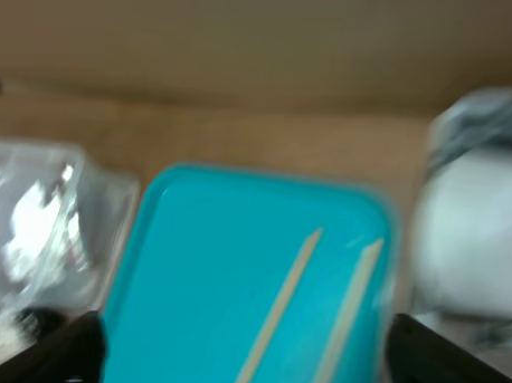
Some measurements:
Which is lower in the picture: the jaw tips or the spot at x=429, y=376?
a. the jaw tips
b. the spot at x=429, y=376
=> b. the spot at x=429, y=376
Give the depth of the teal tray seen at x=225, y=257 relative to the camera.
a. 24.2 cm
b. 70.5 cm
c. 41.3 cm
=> c. 41.3 cm
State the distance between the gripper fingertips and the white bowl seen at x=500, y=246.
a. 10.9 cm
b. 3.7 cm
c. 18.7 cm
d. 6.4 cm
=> c. 18.7 cm
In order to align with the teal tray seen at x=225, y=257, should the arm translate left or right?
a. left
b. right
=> a. left
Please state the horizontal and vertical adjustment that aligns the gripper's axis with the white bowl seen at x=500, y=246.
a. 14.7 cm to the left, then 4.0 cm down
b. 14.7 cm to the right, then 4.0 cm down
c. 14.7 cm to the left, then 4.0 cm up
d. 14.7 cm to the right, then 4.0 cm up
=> b. 14.7 cm to the right, then 4.0 cm down
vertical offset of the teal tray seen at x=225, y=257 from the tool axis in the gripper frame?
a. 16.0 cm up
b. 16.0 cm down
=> b. 16.0 cm down
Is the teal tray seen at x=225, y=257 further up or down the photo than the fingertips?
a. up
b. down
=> a. up
